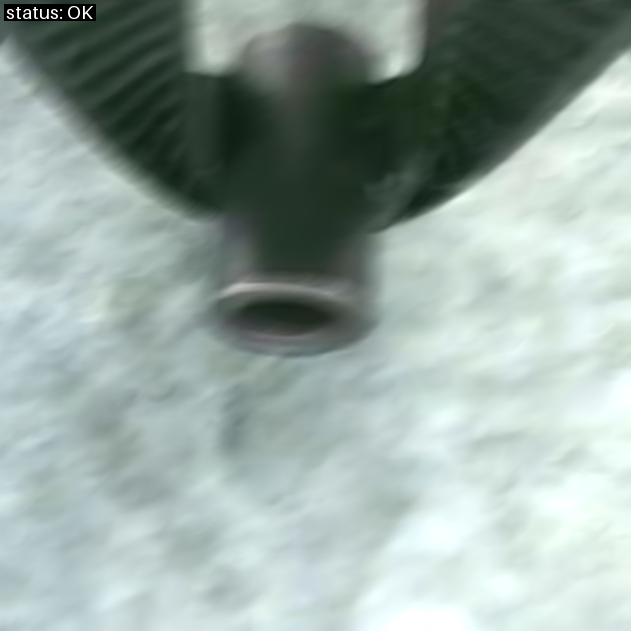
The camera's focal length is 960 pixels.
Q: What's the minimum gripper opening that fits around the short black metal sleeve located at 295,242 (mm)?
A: 20
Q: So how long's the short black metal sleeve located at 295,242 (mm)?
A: 38
